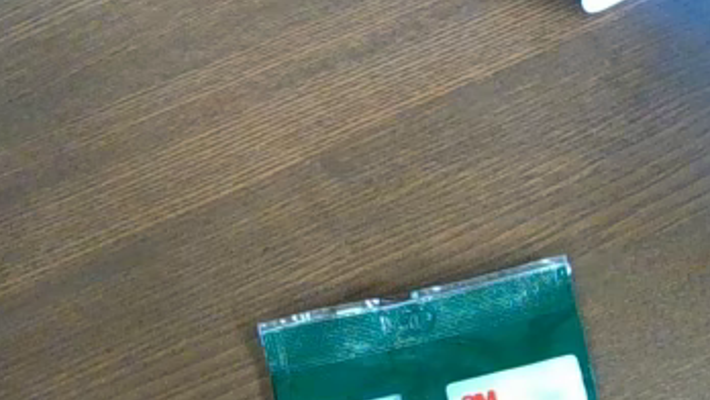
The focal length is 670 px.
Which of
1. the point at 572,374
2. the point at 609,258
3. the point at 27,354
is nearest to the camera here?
the point at 572,374

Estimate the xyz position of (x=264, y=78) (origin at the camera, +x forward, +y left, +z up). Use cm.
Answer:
(34.2, 4.4, 5.9)

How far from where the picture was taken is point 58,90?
35.2 cm

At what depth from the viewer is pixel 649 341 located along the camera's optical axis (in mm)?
291

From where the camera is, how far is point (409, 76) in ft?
1.095

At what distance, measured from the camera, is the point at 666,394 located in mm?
284

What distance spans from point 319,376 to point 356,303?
3.7cm

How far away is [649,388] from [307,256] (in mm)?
172

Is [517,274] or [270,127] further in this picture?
[270,127]

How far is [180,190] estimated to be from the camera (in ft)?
1.093

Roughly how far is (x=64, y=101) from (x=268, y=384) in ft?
0.572

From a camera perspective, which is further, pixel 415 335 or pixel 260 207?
pixel 260 207

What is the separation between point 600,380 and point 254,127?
8.08 inches

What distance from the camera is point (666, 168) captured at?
1.012ft

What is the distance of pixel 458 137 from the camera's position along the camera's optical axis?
12.75 inches

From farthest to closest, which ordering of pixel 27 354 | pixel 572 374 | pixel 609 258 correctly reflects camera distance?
pixel 27 354
pixel 609 258
pixel 572 374

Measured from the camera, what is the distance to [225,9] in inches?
13.88

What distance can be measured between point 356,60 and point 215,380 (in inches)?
6.65

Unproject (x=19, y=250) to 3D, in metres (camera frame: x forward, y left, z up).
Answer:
(0.336, 0.160, -0.025)

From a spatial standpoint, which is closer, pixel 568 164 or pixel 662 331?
pixel 662 331

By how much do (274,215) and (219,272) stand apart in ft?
0.123

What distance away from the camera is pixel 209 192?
0.331m

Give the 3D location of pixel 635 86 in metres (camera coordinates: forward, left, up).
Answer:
(0.319, -0.139, 0.056)
